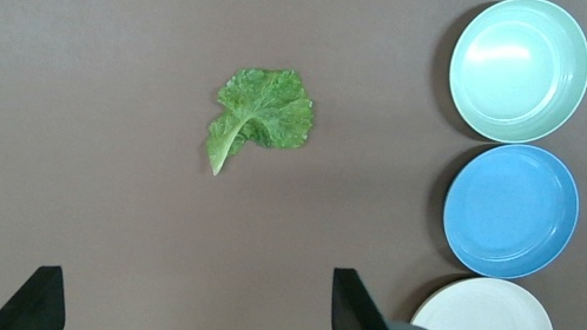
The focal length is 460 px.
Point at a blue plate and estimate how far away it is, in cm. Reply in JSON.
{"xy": [512, 202], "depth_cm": 66.4}
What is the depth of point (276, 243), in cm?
66.3
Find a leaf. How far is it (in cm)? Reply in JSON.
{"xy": [268, 113], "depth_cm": 62.2}
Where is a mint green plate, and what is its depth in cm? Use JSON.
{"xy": [520, 63], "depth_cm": 63.6}
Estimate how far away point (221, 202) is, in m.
0.652
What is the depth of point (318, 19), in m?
0.626
